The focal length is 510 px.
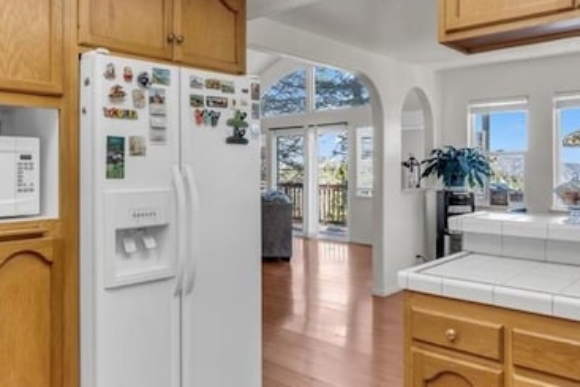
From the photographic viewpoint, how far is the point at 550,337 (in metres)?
1.66

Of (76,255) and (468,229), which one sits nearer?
(76,255)

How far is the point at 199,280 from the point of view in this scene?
2.29 meters

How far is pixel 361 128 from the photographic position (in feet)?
27.5

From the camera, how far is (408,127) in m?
8.16

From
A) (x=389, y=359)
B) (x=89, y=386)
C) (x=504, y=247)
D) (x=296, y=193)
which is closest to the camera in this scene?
(x=89, y=386)

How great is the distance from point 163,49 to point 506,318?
170 centimetres

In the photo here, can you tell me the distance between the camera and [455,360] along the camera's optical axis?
183 centimetres

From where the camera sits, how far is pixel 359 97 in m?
8.43

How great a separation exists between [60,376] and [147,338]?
1.19ft

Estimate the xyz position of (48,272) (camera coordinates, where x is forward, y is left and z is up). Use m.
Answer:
(1.88, 0.94, -0.31)

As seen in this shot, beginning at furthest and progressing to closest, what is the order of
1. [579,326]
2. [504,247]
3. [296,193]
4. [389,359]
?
1. [296,193]
2. [389,359]
3. [504,247]
4. [579,326]

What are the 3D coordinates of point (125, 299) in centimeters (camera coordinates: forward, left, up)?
(200, 66, -43)

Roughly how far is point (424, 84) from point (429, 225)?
1674 mm

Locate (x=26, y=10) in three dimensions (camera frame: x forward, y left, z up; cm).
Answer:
(176, 99, 69)

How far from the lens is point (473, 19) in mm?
2116

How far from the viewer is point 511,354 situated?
1.73 m

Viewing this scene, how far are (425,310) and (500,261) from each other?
0.51 metres

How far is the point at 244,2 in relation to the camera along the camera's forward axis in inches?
104

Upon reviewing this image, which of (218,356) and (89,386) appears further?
(218,356)

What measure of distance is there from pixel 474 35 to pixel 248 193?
118cm

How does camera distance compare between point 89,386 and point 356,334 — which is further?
point 356,334

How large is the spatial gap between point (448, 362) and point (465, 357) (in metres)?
0.06
